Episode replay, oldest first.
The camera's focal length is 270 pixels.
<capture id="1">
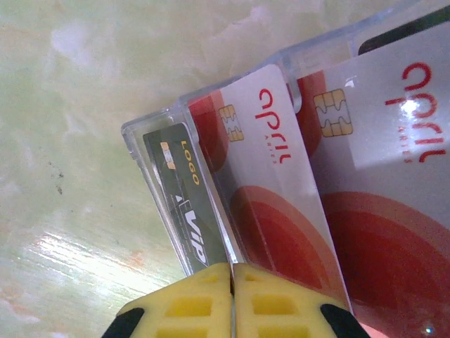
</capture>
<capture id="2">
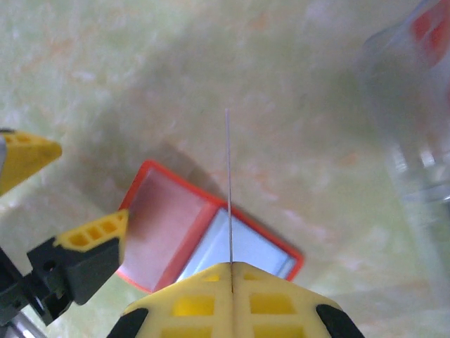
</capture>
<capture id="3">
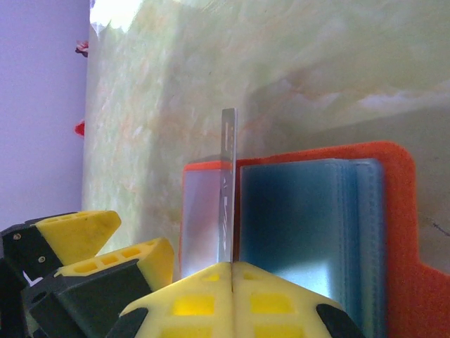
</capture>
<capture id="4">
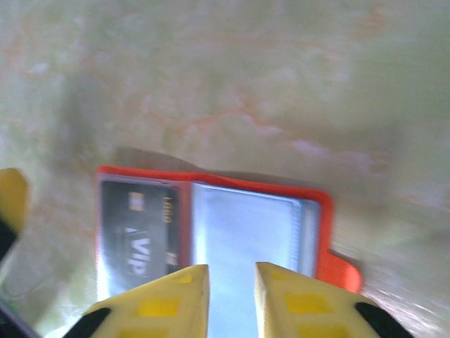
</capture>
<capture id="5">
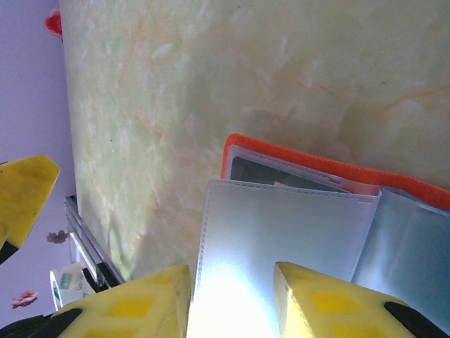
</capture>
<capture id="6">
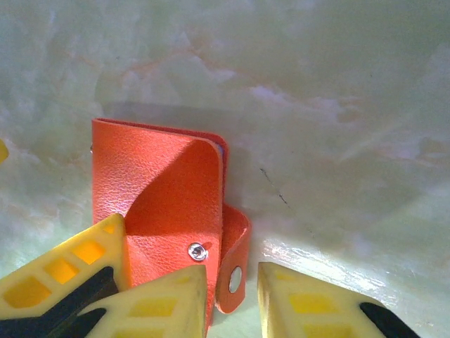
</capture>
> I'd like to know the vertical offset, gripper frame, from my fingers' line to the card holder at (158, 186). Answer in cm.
1.7 cm up
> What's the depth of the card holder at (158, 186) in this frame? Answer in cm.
Approximately 11.6 cm
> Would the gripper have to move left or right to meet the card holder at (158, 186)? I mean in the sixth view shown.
Left
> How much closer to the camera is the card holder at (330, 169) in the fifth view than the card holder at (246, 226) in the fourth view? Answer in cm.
3.3 cm
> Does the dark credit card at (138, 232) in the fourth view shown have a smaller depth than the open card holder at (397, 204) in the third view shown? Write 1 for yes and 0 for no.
0
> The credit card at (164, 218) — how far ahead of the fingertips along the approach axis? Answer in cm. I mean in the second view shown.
Approximately 12.6 cm
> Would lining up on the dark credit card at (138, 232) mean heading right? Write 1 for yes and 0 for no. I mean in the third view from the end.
0
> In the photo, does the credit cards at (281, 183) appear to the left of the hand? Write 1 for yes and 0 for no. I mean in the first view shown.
0
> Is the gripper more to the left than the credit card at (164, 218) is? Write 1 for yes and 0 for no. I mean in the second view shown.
0
